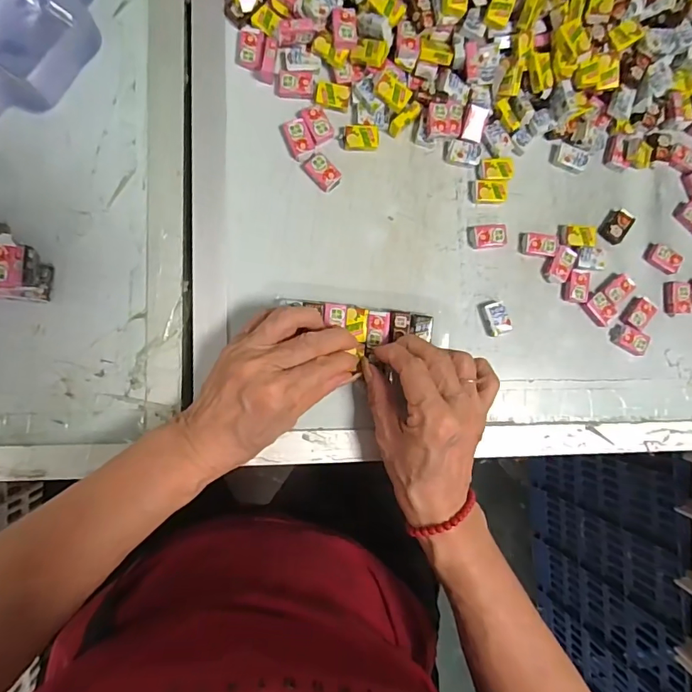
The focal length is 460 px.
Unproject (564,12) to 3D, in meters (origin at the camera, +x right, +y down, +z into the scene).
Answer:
(0.162, -0.247, 0.342)

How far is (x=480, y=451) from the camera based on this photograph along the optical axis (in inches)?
14.33

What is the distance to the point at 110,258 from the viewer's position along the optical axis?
33.3 centimetres

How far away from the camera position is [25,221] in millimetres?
325

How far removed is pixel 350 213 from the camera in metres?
0.35

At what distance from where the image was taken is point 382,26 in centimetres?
32.9

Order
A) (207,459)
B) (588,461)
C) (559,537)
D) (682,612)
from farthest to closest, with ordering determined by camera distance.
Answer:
1. (559,537)
2. (588,461)
3. (682,612)
4. (207,459)

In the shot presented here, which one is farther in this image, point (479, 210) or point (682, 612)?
point (682, 612)

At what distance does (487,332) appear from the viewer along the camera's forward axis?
0.36m

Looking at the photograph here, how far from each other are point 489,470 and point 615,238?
0.79m

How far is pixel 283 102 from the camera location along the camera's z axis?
35.1 cm

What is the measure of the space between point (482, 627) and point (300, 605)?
12.1 centimetres

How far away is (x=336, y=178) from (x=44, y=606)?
12.84 inches

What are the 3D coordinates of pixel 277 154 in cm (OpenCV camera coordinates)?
(-5.1, -14.4, 34.8)

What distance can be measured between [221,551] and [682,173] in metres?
0.49

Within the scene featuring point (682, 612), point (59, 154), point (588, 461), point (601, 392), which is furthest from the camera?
point (588, 461)

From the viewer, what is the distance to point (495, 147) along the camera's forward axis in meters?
0.36

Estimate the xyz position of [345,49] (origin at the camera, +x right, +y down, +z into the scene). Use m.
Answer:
(0.000, -0.218, 0.339)

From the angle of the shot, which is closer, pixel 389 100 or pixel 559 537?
pixel 389 100

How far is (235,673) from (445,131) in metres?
0.37

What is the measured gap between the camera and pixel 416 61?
1.134ft

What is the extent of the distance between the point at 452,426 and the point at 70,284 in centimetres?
28.3

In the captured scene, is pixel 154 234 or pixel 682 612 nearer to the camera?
pixel 154 234
